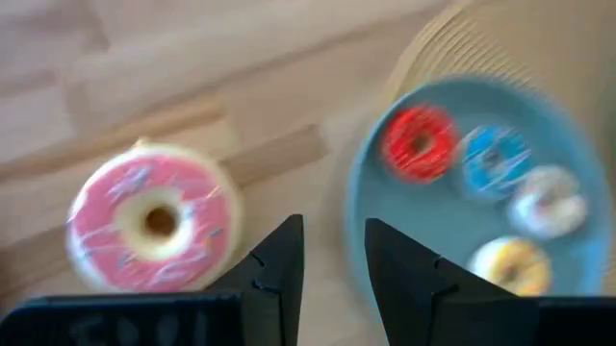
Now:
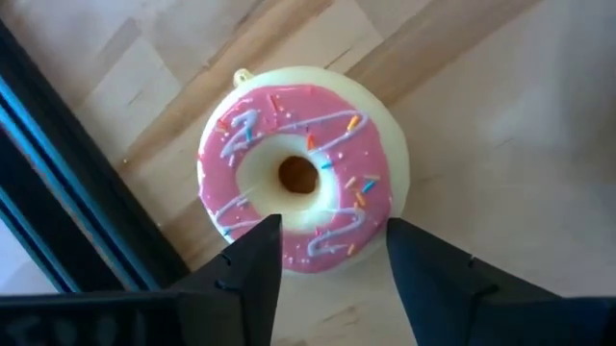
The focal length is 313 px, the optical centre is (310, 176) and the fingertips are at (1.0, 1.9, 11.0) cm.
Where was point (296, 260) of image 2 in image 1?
[147, 282]
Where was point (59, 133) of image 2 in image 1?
out of view
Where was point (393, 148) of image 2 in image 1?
[233, 211]
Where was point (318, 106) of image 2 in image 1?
[195, 175]
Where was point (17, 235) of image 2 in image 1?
out of view
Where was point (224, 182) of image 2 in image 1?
[102, 212]
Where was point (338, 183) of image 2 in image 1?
[195, 227]
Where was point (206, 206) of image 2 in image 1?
[73, 230]
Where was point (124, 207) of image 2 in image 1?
out of view
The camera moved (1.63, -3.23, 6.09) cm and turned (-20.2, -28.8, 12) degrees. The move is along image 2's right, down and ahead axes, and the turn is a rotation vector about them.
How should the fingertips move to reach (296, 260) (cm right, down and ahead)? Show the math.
In image 1: (147, 282)
Lens distortion: small
With the camera's turn undone = (147, 282) rotated by (20.2, 28.8, -12) degrees = (332, 173)
Shift in y = 173 - 260 = -87 px
Pixels from centre = 173 - 176 = -3 px
Depth = (focal length * move down - pixels from centre * move ahead) / shift = (313 * (-3.23) - (-3) * 6.09) / (-87) = (-1010.99 - (-18.27)) / (-87) = -992.72 / (-87) = 11.4 cm
Right of the camera = (x - centre x) * depth / focal length = (296 - 310) * 11.4 / 313 = -0.5 cm
Down from the camera = (y - centre y) * depth / focal length = (260 - 176) * 11.4 / 313 = 3.1 cm
Offset = (right, down, depth) - fingertips = (-0.5, 3.1, 11.4) - (1.0, 1.9, 11.0) = (-1.5, 1.2, 0.4) cm
Between the fingers? maybe
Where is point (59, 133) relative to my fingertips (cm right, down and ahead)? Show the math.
In image 1: out of view, so can't triangulate
Depth by eye ≈ 16.1 cm
Right of the camera ≈ -13.1 cm
Down from the camera ≈ -2.3 cm
Offset = (right, down, depth) - fingertips = (-13.1, -2.3, 16.1) - (1.0, 1.9, 11.0) = (-14.1, -4.2, 5.1) cm
Between the fingers? no
